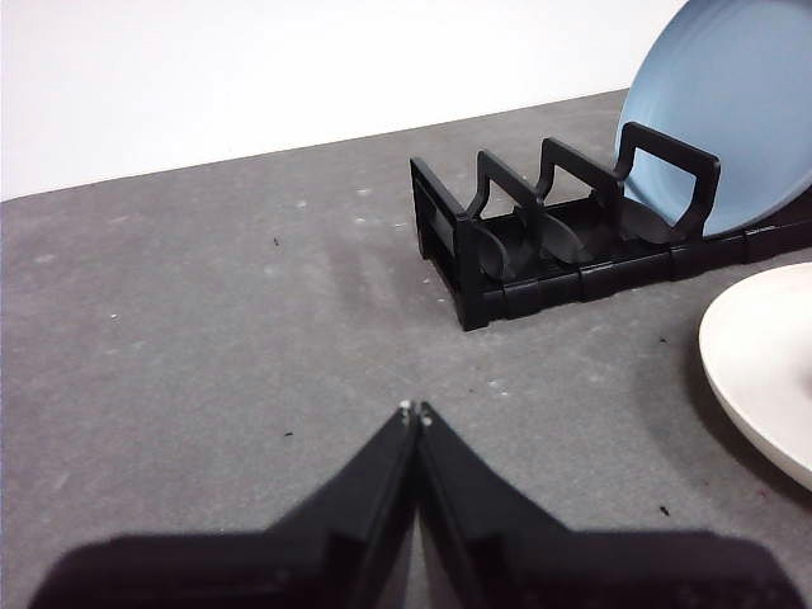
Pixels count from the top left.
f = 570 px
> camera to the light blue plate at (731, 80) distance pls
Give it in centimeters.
41.5 centimetres, roughly.
